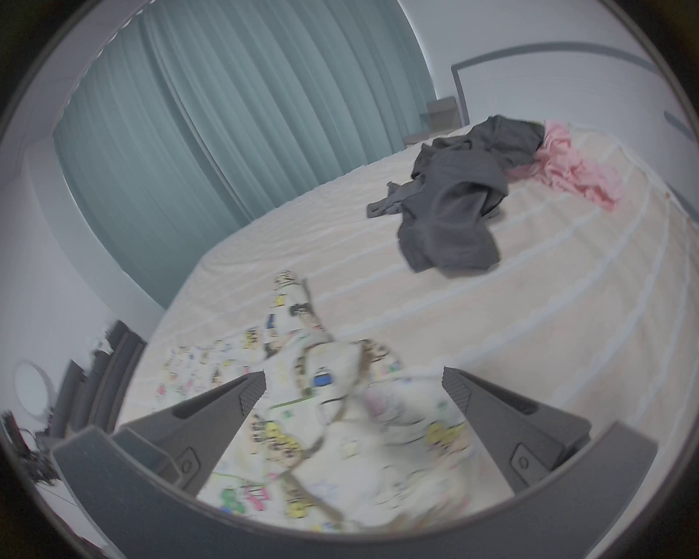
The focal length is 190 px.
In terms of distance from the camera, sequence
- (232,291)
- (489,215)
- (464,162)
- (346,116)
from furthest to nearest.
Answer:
(346,116) > (232,291) > (489,215) > (464,162)

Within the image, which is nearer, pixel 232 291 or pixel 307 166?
pixel 232 291

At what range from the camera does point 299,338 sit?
0.198 m

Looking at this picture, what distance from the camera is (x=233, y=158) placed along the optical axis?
1.038 m

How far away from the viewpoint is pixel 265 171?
45.17 inches

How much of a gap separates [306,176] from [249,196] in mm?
452

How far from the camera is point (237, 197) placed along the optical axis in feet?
3.982

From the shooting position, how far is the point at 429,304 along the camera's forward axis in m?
0.212

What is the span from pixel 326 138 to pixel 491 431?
1.476 metres

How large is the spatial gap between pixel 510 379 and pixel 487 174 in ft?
0.789

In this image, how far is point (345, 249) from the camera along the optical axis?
1.238 feet

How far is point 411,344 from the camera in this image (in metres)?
0.187

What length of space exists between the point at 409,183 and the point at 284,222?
520 millimetres

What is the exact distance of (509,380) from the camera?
12.0 centimetres

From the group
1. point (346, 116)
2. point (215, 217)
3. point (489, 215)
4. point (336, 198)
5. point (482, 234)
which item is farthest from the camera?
point (215, 217)

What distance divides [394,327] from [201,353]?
1.316ft

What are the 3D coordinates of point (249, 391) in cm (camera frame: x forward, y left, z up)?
(7.4, 4.7, -5.2)

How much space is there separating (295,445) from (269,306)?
0.845ft

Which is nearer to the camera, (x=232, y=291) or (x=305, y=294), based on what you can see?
(x=305, y=294)

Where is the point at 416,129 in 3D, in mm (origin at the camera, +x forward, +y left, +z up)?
(1200, -537, 1194)

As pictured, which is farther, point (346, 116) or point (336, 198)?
point (346, 116)

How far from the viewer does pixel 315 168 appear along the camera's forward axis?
1.206 metres

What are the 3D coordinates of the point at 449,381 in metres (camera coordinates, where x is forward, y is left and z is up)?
(0.086, -0.053, -0.054)
